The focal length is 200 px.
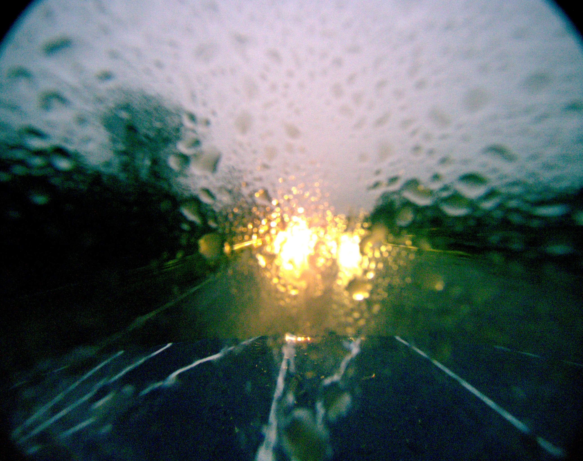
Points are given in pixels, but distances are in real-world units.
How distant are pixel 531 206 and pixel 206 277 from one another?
3459 inches

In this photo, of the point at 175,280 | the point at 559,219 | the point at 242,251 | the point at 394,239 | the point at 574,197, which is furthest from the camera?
the point at 574,197

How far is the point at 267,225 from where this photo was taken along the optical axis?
37223mm

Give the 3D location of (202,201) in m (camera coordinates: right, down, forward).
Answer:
(-29.65, -10.16, 67.13)

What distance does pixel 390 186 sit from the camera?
66392mm

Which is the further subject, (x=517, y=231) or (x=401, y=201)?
(x=401, y=201)

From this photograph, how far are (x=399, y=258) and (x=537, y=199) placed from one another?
78.7 metres

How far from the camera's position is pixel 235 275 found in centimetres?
799

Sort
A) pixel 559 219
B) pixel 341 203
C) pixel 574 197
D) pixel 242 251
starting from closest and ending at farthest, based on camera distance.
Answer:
pixel 341 203
pixel 242 251
pixel 559 219
pixel 574 197

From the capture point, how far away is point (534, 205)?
57.9m

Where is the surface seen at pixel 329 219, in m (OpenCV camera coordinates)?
(10.09, -3.68, 55.52)

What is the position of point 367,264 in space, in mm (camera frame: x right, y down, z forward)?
(3465, 1450, 9472)

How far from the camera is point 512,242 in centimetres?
919

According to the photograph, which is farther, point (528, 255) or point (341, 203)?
point (528, 255)

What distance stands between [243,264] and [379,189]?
2643 inches

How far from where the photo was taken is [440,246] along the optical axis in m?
13.8

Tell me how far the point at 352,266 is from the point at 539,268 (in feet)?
21.4

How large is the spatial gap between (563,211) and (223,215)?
3415 inches

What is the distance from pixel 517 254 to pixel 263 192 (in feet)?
221

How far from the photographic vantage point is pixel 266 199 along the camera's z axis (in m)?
72.2

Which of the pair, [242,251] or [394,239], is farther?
[394,239]

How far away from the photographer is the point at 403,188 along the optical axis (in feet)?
206

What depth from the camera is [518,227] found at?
9.56 m
